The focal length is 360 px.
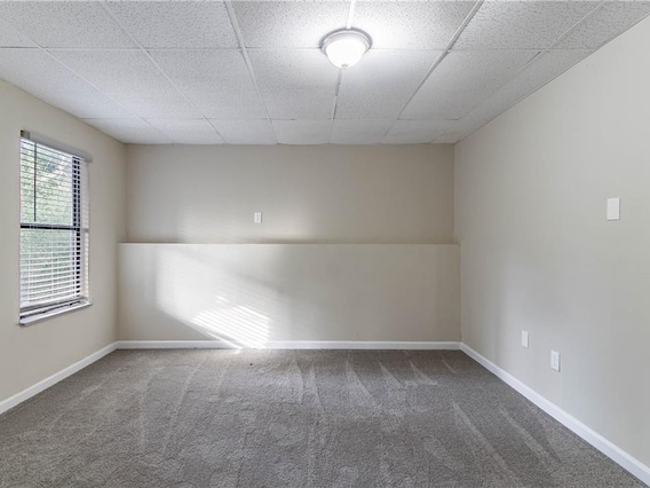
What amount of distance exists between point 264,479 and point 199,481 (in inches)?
13.0

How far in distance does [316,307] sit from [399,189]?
1672 mm

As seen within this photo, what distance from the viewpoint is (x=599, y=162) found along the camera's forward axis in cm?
210

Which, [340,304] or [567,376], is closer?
[567,376]

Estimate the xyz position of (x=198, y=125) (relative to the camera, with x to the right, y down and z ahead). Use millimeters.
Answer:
(-1221, -1143, 3437)

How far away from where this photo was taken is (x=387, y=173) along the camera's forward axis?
4.17 metres

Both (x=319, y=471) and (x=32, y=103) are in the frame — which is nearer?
(x=319, y=471)

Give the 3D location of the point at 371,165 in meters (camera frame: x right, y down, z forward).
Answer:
(0.54, -0.92, 4.17)

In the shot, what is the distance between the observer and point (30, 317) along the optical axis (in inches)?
108

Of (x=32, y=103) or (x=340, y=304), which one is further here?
(x=340, y=304)

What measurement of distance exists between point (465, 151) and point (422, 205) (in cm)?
73

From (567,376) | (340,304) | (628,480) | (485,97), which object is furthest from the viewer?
(340,304)

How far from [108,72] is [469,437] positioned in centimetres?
331

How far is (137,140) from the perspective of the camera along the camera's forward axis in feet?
13.0

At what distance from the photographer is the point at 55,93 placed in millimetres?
2690

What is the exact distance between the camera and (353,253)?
13.2ft

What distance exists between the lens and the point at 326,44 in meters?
1.98

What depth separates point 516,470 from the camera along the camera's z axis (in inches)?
75.3

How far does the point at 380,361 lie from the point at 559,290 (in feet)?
5.85

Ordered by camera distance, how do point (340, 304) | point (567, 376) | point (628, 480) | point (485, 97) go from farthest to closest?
point (340, 304)
point (485, 97)
point (567, 376)
point (628, 480)

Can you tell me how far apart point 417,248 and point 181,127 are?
9.09 feet

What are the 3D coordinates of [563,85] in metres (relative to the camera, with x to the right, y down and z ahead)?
(1.58, -1.05, 2.37)

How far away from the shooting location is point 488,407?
2617mm
